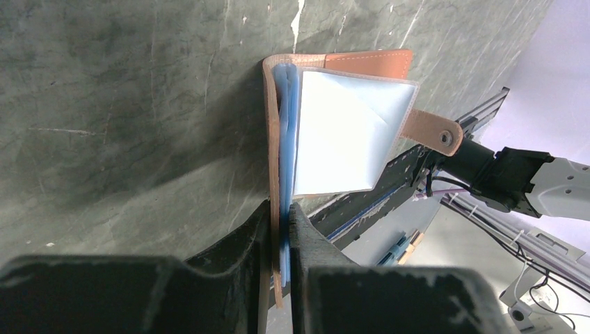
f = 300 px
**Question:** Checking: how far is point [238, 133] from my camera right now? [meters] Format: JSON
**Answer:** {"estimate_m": 0.160}

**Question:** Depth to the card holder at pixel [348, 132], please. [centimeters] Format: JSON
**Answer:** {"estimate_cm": 16.2}

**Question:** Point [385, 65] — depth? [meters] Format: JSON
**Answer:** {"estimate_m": 0.174}

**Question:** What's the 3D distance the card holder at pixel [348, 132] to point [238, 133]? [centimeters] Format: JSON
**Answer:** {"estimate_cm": 5.9}

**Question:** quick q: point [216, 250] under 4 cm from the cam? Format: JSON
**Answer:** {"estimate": false}

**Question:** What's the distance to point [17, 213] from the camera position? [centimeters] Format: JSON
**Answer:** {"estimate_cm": 10.6}

